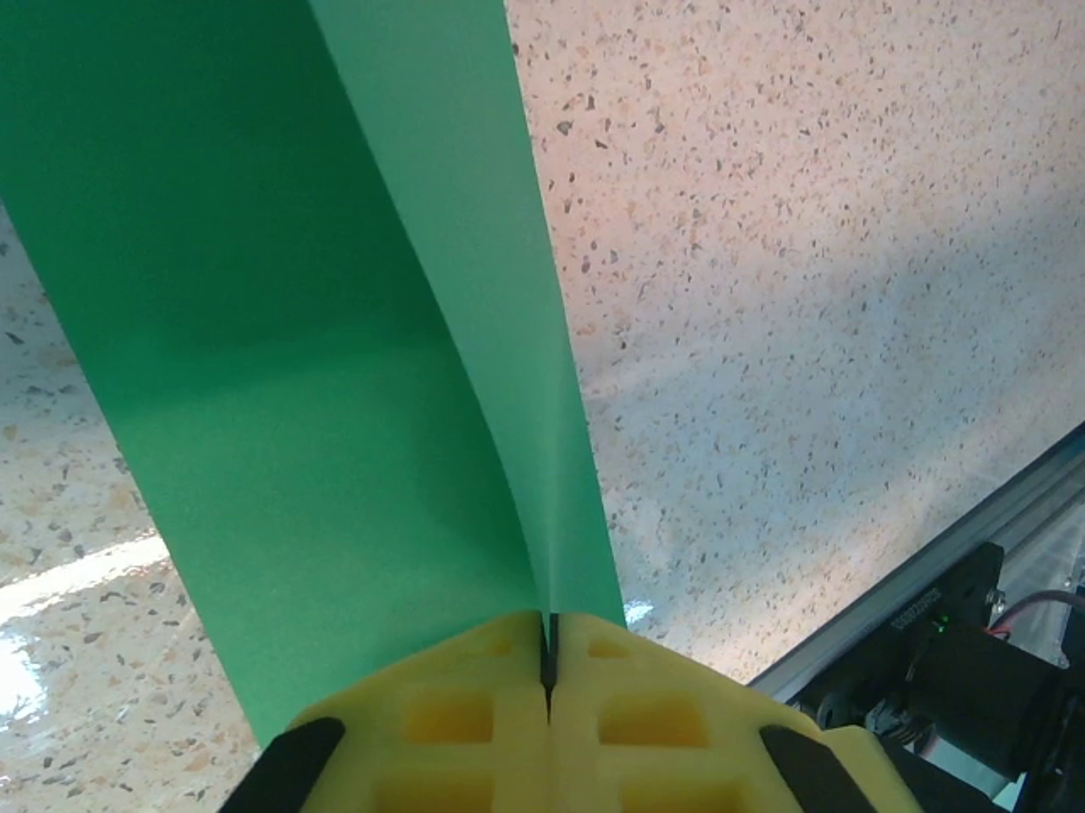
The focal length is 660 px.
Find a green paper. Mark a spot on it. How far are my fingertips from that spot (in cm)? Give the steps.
Where the fingertips would meet: pixel (551, 647), depth ~ 9.3 cm
Green paper: pixel (205, 215), depth ~ 11.5 cm
Ahead = object depth - fingertip depth = 11.5 - 9.3 = 2.2 cm
Right of the fingertips ~ -6.1 cm
Down from the fingertips ~ -6.8 cm
Distance = sqrt(ahead**2 + right**2 + down**2) = sqrt(2.2**2 + (-6.1)**2 + (-6.8)**2) = 9.4 cm
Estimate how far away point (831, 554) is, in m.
0.301
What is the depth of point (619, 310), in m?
0.186
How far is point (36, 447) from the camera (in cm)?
11.5
